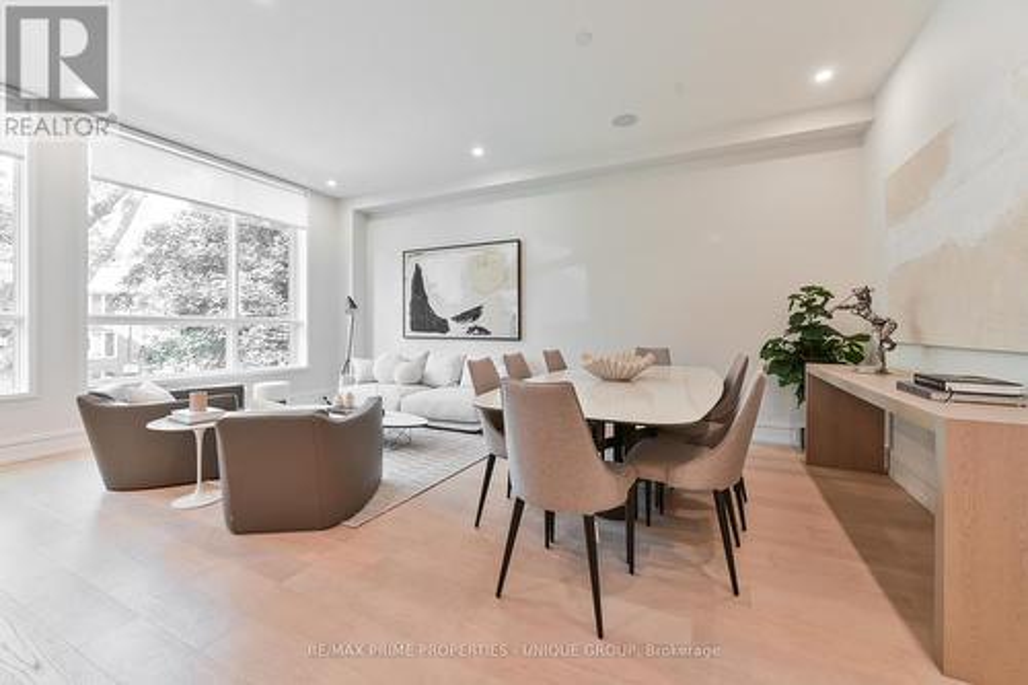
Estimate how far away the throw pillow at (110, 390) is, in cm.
299.3
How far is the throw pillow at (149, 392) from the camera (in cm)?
302.1
